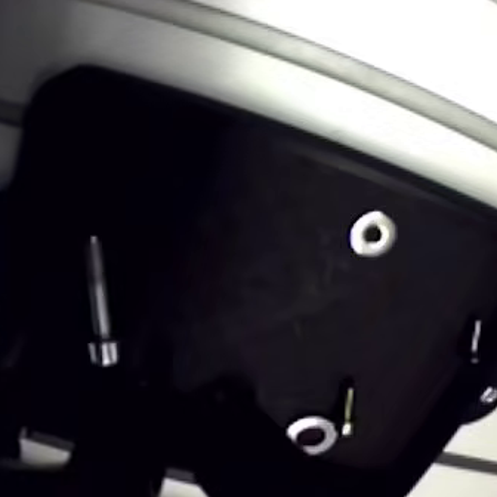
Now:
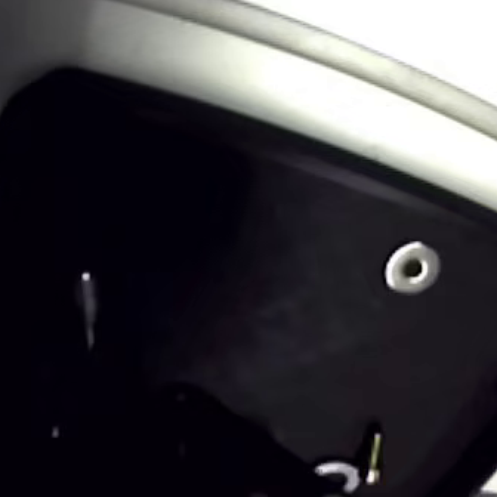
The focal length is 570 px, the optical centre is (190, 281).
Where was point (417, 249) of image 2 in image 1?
[377, 217]
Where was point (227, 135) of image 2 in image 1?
[215, 121]
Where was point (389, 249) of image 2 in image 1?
[352, 216]
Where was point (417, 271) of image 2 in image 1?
[377, 237]
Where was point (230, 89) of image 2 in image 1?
[218, 84]
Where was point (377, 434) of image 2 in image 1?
[350, 388]
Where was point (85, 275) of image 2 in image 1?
[92, 239]
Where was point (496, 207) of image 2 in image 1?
[445, 183]
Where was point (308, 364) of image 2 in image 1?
[286, 321]
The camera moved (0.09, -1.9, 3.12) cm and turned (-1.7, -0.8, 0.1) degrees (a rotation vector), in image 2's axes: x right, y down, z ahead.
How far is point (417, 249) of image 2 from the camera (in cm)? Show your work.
In image 1: (377, 217)
Lens distortion: too large to triangulate
Estimated depth ≈ 16.2 cm
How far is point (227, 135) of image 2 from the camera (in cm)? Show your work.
In image 1: (215, 121)
Lens distortion: too large to triangulate
Estimated depth ≈ 14.7 cm
